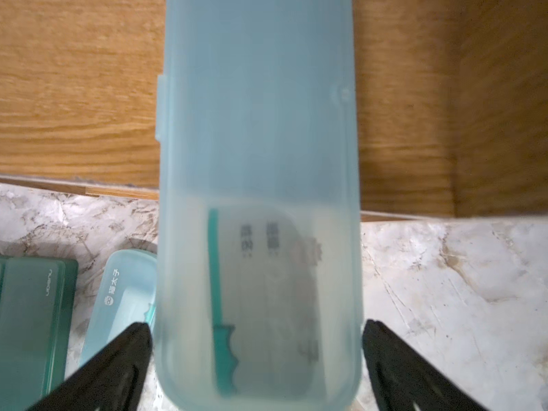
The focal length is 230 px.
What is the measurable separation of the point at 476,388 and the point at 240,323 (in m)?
0.315

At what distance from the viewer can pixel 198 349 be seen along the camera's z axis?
80 millimetres

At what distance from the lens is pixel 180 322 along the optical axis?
3.19 inches

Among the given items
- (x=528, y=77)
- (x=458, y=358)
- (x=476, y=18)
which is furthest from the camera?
(x=458, y=358)

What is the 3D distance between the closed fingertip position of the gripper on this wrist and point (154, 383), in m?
0.254

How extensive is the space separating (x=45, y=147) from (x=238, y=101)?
10.1cm

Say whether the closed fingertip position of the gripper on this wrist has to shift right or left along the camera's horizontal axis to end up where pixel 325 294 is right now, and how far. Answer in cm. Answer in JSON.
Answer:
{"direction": "right", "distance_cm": 2.4}

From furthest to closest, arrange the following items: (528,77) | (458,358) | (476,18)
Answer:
(458,358)
(476,18)
(528,77)

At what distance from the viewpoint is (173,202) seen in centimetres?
8.6

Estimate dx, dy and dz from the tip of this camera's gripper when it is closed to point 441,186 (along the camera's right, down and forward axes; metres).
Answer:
(0.076, -0.058, 0.006)

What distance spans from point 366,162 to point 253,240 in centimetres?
5.9

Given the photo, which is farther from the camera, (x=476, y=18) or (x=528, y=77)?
(x=476, y=18)

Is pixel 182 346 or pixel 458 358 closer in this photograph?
pixel 182 346

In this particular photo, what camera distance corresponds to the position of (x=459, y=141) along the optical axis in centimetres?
10.2

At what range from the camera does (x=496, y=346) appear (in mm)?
259

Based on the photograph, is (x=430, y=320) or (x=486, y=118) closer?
(x=486, y=118)

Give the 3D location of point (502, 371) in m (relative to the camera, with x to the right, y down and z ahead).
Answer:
(0.236, 0.161, 0.257)

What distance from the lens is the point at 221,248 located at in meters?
0.083

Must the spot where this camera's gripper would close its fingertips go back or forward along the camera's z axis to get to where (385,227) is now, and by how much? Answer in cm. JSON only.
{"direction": "forward", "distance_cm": 17.6}

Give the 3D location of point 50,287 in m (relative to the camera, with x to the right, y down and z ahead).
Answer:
(-0.253, 0.086, 0.244)

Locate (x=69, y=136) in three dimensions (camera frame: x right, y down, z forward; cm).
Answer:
(-10.0, -3.2, 10.6)

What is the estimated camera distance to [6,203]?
11.02 inches

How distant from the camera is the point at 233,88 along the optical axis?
0.089m

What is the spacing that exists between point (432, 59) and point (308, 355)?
0.408 feet

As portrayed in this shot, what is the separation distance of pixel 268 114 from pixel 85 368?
0.308 feet

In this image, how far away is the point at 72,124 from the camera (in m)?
0.106
